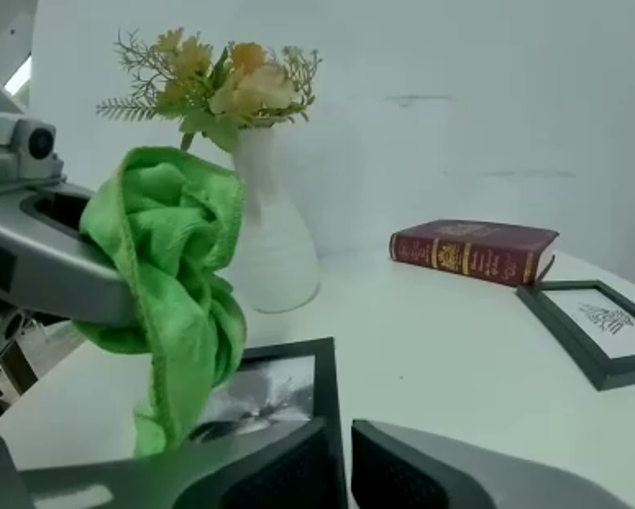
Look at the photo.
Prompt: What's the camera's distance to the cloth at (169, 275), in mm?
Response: About 93 mm.

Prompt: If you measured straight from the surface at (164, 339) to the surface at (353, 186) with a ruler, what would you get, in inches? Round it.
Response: approx 17 in

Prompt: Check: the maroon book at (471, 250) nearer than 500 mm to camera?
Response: yes

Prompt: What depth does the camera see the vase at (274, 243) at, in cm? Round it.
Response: About 26 cm from the camera.

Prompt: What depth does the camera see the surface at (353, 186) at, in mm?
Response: Roughly 463 mm.

